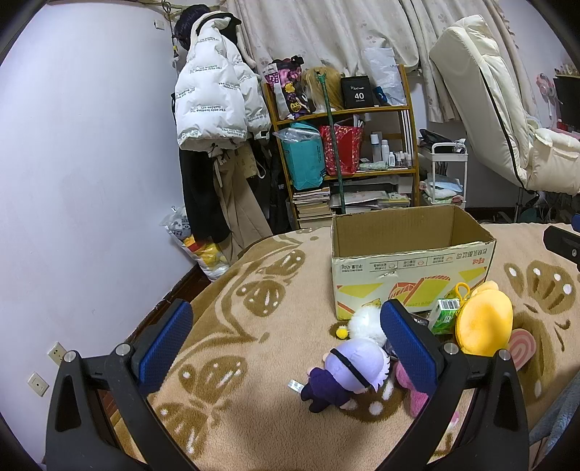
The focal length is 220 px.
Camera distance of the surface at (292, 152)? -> Around 997 mm.
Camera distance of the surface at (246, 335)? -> Around 345 mm.
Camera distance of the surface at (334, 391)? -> Around 196 mm.
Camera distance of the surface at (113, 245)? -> Around 790 mm.
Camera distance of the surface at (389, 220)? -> Around 367 mm.
